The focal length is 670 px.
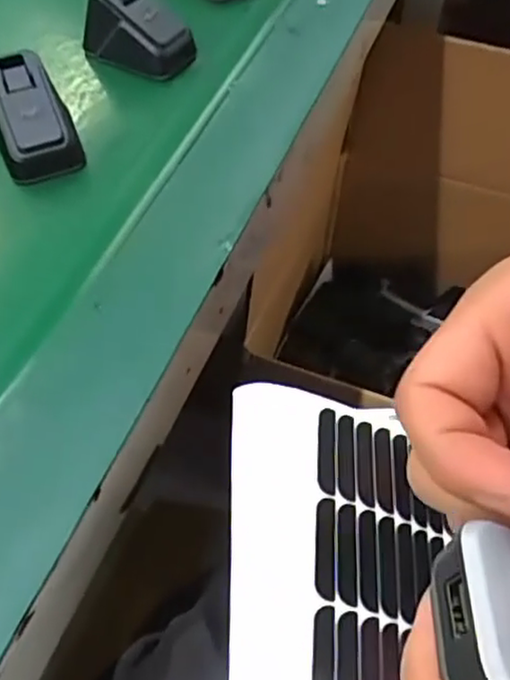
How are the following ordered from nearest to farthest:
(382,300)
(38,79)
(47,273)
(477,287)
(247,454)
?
(477,287), (247,454), (47,273), (38,79), (382,300)

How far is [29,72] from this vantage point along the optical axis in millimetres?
375

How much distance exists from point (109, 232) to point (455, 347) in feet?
0.748

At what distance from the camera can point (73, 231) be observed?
0.354 m

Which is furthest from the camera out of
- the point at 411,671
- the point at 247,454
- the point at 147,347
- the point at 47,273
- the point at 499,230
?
the point at 499,230

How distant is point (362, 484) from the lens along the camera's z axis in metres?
0.264

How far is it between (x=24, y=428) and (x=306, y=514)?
0.122m

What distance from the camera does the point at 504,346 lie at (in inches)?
6.73

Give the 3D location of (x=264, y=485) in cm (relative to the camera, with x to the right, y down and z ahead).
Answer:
(0.4, 5.5, 25.0)

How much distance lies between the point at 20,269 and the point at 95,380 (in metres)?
0.085

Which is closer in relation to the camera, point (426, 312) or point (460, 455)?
point (460, 455)

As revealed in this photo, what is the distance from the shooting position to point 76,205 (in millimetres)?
370

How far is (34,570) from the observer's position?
0.240m

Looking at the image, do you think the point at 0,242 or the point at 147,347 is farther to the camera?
the point at 0,242

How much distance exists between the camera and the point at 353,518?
0.829 ft

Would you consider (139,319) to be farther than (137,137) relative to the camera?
No

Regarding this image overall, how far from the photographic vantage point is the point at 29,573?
0.784ft

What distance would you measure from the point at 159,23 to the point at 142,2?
0.053 feet

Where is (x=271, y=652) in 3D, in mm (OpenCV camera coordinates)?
(5, 102, 215)

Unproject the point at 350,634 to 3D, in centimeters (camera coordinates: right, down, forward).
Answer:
(3.3, 10.1, 22.6)

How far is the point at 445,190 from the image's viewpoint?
845mm

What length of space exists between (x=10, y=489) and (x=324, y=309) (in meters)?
0.717

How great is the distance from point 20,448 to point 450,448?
181 millimetres
